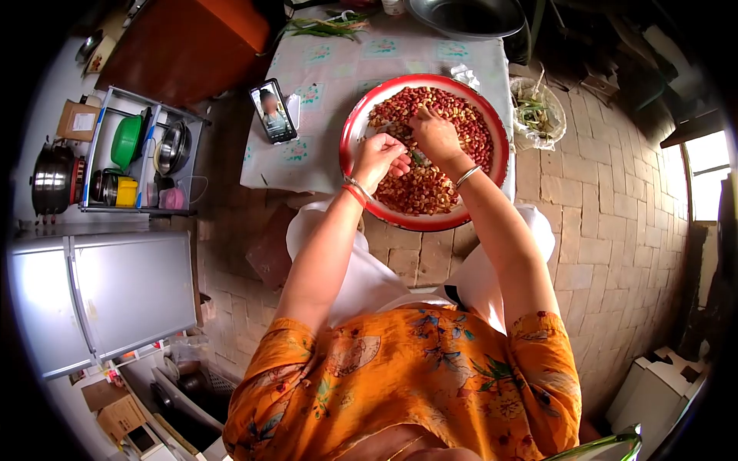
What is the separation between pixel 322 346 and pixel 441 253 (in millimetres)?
665

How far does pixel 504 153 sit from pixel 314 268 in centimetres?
41.9

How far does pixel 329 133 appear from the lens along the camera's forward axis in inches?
20.59

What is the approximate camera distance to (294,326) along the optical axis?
0.299 metres

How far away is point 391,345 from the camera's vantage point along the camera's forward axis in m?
0.269

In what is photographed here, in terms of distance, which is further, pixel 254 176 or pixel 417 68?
pixel 254 176

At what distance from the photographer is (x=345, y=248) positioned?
38.8 cm

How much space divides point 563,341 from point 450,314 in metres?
0.166

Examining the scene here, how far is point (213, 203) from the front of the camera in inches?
45.57

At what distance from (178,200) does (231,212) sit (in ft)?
1.394

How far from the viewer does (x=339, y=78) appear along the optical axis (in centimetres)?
51.0

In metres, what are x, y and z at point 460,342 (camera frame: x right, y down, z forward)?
(0.103, 0.134, 0.253)

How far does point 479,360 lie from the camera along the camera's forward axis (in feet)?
0.745

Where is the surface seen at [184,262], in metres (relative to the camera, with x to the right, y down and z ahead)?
(-0.936, 0.148, 0.867)

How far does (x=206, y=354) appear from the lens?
3.746 ft

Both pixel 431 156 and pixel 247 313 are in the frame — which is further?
pixel 247 313

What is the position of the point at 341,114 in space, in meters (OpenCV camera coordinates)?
(-0.082, -0.284, 0.516)

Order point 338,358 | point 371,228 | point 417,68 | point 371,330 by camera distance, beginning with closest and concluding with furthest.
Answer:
point 338,358 < point 371,330 < point 417,68 < point 371,228

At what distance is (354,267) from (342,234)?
0.109m

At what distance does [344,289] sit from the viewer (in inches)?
17.30

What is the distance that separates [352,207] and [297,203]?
26.69 inches

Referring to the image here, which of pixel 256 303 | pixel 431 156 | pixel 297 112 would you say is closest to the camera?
pixel 431 156

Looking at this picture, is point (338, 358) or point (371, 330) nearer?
point (338, 358)
